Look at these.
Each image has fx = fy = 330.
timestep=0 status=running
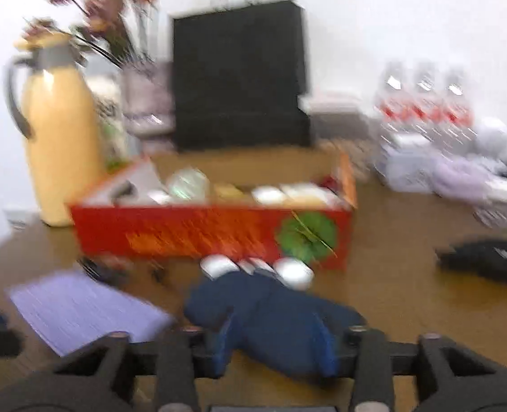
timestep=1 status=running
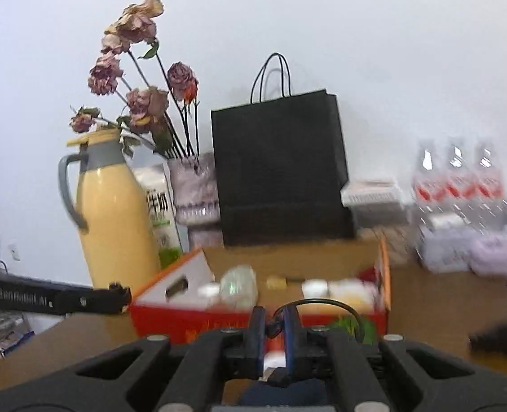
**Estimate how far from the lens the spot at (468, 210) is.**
52.4 cm

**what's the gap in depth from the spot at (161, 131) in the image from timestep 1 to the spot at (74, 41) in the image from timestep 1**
25.7 cm

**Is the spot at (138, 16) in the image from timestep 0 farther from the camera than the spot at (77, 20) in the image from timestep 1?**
No

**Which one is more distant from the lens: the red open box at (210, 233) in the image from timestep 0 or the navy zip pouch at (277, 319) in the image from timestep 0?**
The red open box

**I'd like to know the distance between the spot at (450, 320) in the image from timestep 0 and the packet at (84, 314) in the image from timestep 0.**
31.3 cm

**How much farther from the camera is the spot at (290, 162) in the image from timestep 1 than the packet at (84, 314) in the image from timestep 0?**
34.4 cm

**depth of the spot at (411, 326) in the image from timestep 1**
36.1 cm

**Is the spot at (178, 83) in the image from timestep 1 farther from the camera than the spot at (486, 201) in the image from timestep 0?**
Yes

